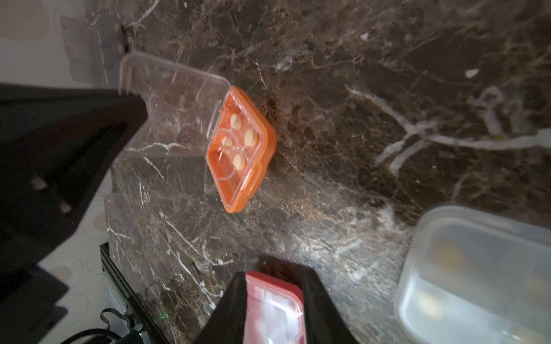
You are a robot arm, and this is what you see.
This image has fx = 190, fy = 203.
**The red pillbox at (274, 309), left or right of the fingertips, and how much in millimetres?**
left 1 mm

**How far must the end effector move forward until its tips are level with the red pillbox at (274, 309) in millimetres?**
32 mm

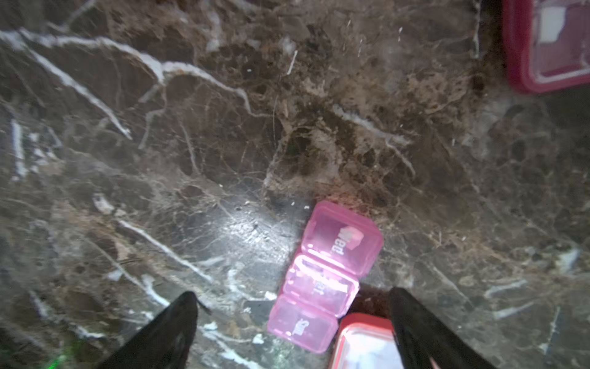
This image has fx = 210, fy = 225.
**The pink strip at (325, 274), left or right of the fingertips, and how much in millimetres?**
right 17 mm

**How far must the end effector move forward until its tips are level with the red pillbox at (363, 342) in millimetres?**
13 mm

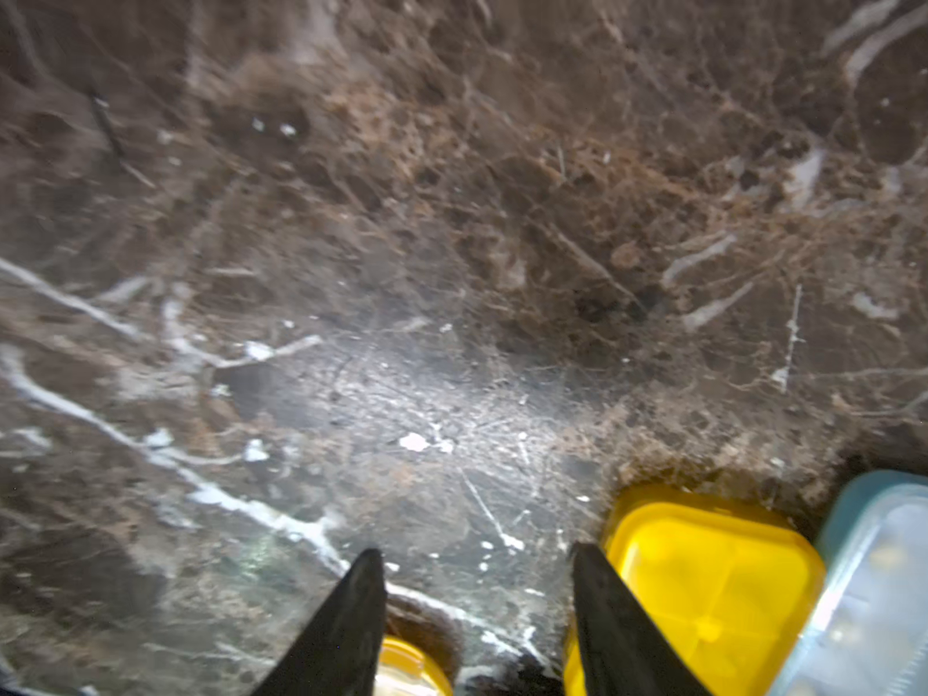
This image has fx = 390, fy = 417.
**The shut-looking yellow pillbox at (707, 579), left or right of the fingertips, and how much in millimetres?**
right 77 mm

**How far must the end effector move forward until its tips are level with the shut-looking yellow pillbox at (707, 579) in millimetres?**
23 mm

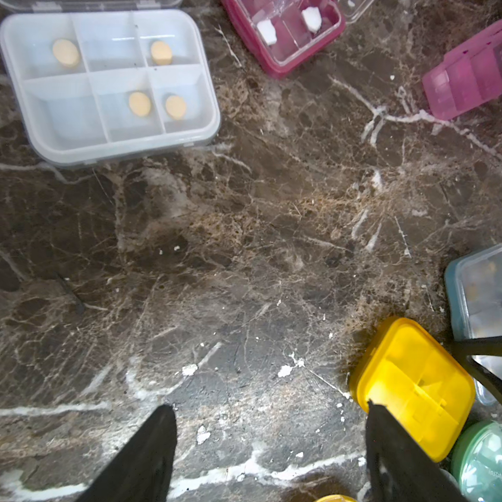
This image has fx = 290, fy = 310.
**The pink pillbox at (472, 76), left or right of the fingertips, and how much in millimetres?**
right 158 mm

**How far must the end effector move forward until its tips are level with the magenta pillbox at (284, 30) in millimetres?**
168 mm

